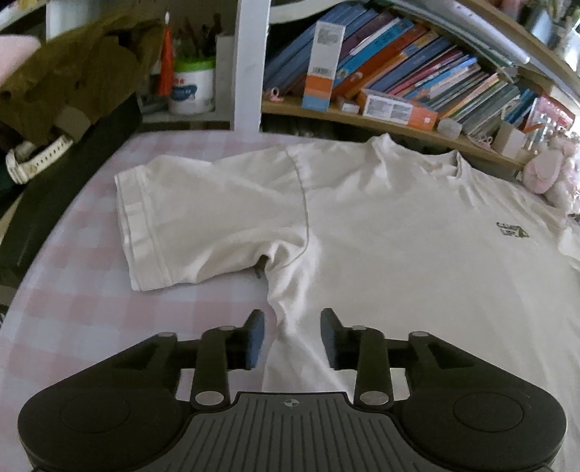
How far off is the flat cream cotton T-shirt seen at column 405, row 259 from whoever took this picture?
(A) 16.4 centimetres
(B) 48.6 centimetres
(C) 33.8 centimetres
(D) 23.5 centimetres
D
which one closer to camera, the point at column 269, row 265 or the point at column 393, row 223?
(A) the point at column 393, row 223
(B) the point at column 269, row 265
B
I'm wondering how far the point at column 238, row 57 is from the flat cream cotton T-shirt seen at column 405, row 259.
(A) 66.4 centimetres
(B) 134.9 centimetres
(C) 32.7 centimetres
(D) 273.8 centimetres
C
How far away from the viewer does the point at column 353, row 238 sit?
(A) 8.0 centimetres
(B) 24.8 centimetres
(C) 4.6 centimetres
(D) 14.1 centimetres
B
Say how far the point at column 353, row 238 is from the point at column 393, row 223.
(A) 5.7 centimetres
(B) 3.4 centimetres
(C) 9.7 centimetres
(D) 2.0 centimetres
A
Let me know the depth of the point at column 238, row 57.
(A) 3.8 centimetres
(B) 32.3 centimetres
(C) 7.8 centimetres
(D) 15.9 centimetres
B
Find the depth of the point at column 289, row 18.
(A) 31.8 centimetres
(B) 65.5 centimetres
A
